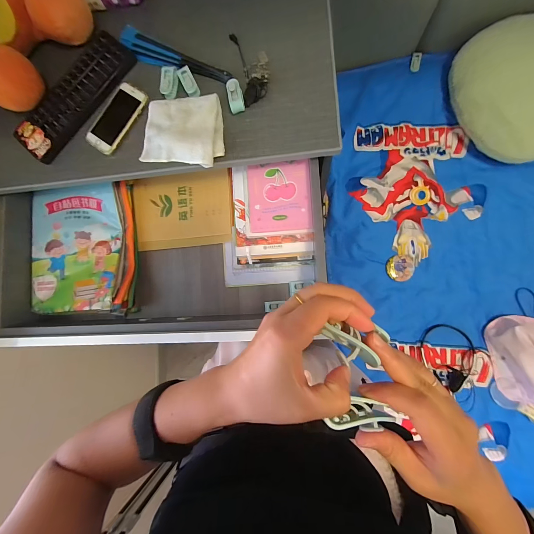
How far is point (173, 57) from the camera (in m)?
0.501
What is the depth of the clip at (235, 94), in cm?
47.8
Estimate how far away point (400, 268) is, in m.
0.720
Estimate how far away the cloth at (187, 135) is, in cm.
49.0
